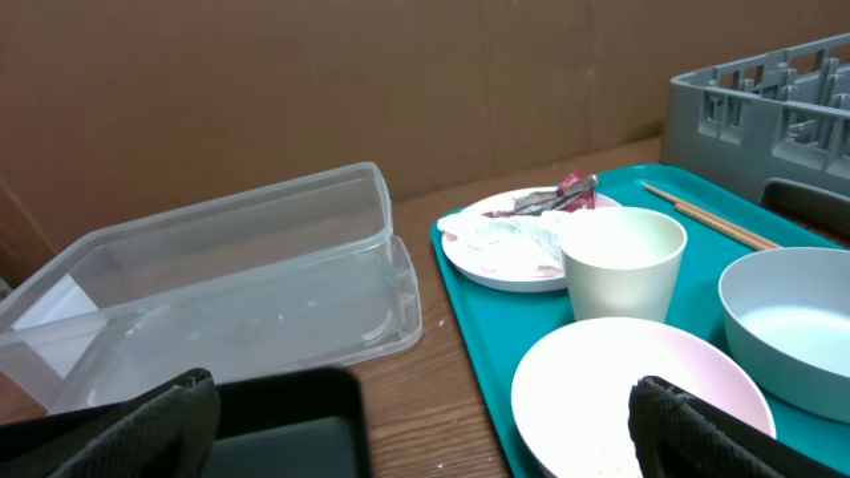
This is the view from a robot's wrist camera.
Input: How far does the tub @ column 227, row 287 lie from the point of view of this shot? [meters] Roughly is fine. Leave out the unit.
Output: 0.31
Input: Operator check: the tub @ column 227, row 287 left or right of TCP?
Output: left
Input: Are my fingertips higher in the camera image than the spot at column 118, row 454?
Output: yes
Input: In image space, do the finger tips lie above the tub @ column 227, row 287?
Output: no
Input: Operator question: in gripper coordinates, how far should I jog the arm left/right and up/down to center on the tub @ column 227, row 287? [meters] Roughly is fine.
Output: left by 0.14, down by 0.09
